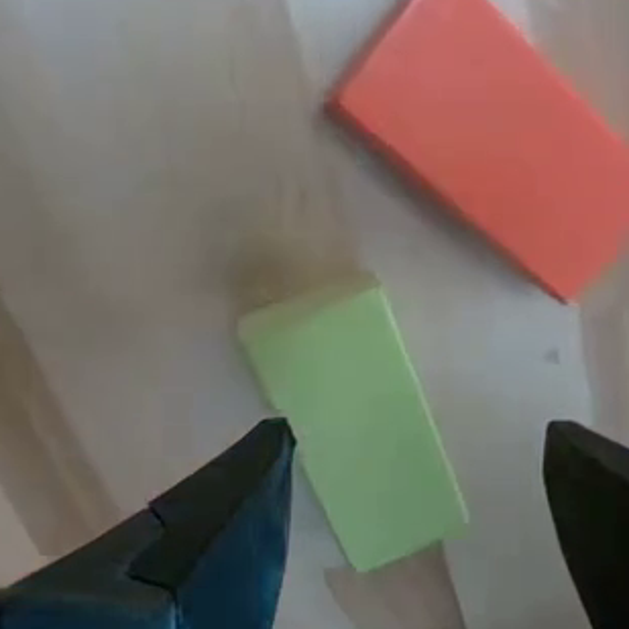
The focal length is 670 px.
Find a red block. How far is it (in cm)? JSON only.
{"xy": [495, 133], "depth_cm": 12.0}
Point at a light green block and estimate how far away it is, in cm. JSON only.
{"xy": [353, 422], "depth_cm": 13.6}
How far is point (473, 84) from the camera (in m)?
0.12
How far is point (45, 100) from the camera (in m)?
0.12
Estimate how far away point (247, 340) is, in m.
0.13
